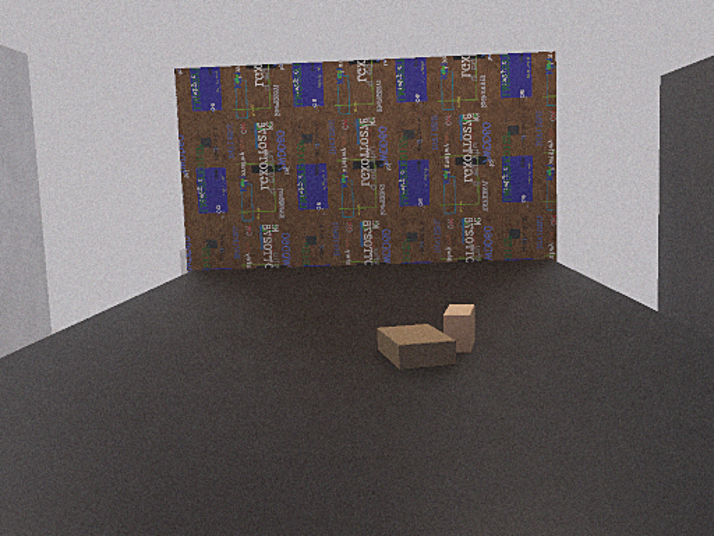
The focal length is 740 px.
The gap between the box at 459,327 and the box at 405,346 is 5 mm.
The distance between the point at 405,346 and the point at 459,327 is 85 mm.
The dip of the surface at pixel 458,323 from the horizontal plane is 89°.
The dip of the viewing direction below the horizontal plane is 7°.
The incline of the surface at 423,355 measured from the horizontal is 90°.
